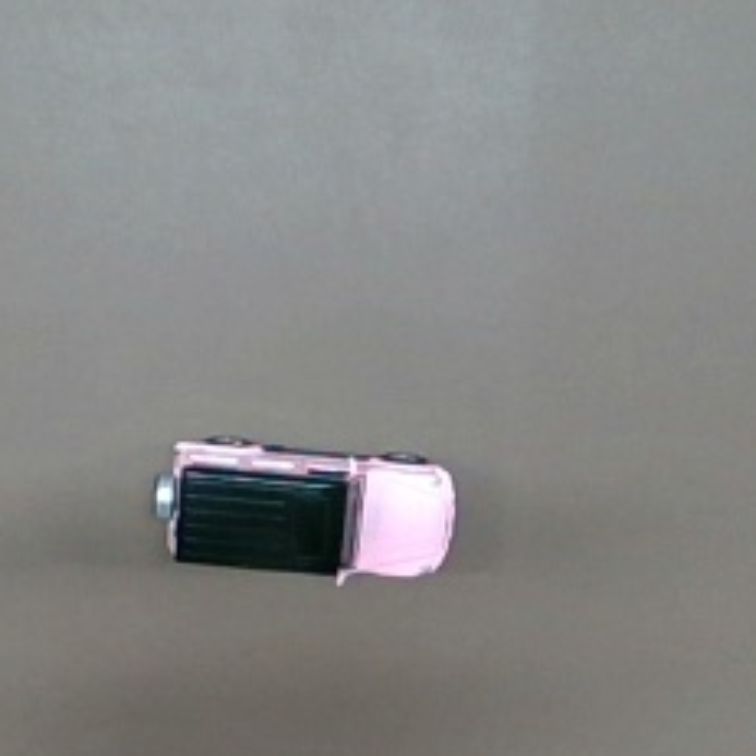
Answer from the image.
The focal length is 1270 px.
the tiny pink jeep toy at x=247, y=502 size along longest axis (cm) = 13
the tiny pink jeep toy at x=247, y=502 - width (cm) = 5
